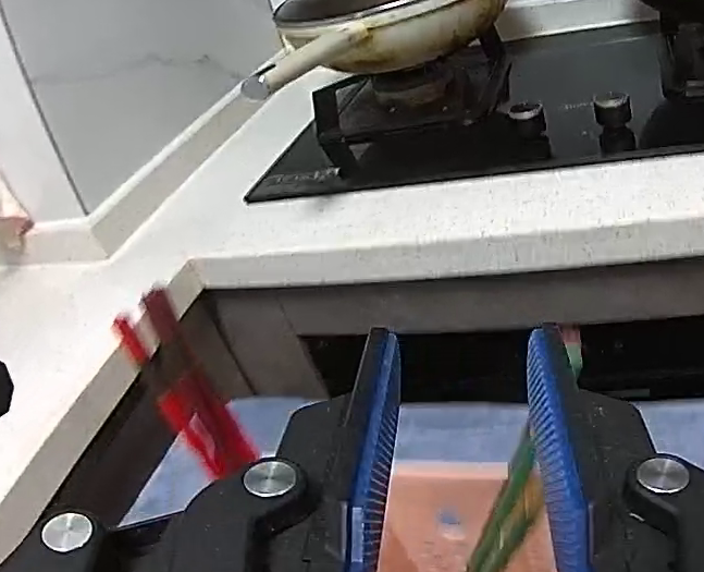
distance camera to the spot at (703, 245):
20.3 in
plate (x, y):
no plate in this image
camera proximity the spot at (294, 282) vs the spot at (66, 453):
the spot at (66, 453)
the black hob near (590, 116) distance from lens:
27.3 in
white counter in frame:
yes
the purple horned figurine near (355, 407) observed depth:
no purple horned figurine in this image
